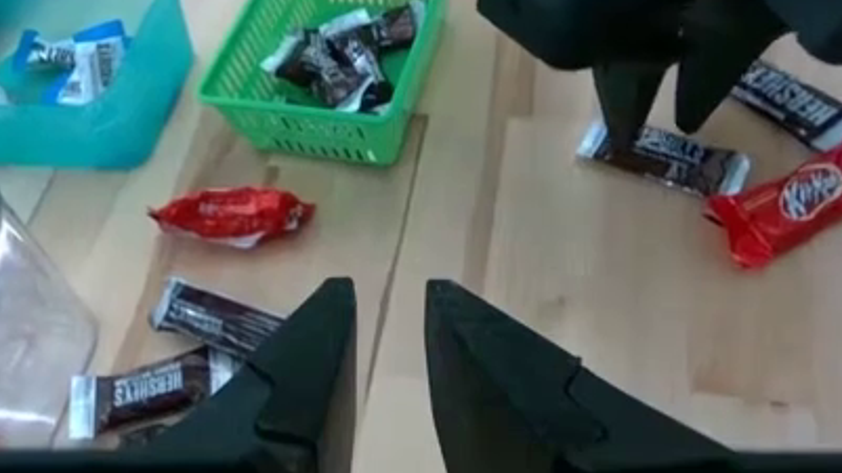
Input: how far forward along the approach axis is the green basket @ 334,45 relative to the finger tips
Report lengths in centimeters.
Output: Still 32 centimeters.
